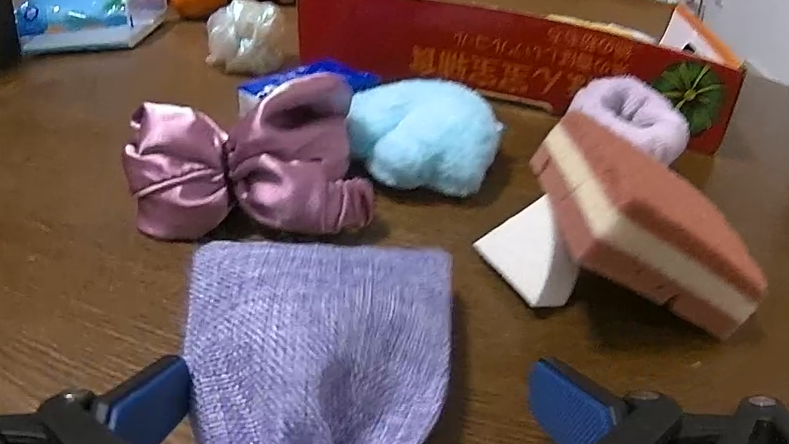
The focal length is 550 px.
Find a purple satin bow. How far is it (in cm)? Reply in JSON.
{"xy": [281, 162], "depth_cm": 22.6}
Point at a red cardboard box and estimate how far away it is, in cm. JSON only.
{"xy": [383, 13], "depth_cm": 35.7}
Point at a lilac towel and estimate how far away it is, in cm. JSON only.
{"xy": [318, 351], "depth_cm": 13.3}
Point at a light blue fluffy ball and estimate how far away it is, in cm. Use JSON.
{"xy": [432, 136], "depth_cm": 26.3}
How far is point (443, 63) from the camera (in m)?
0.368
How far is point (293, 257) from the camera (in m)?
0.157
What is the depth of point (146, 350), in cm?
18.9
